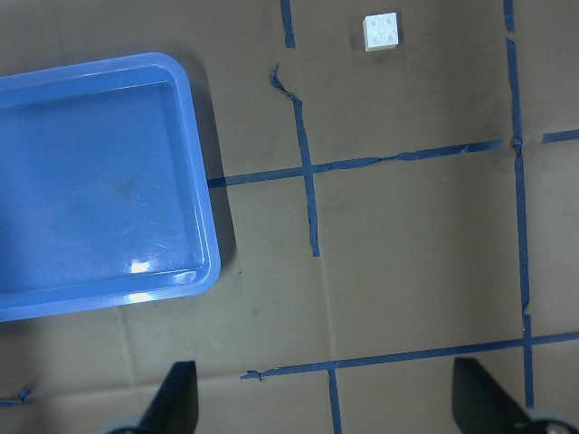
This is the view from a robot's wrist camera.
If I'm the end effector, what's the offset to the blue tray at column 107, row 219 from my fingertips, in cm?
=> 22.9 centimeters left, 1.8 centimeters up and 33.6 centimeters forward
